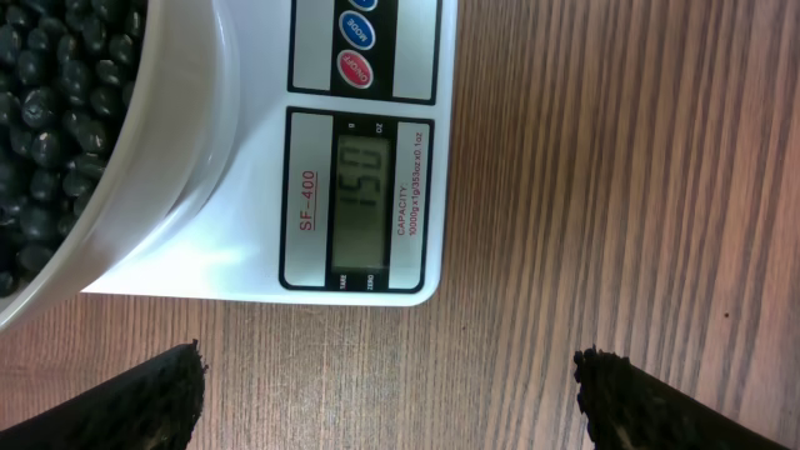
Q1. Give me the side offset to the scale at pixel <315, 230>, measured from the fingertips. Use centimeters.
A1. left 3.2

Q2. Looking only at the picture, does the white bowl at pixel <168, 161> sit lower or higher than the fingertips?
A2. higher

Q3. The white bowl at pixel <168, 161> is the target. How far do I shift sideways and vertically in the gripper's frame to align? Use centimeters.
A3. left 5.1 / up 4.6

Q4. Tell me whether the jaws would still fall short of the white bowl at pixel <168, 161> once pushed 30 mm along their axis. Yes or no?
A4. no

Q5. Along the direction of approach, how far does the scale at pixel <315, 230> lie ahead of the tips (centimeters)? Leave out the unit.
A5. 6.6

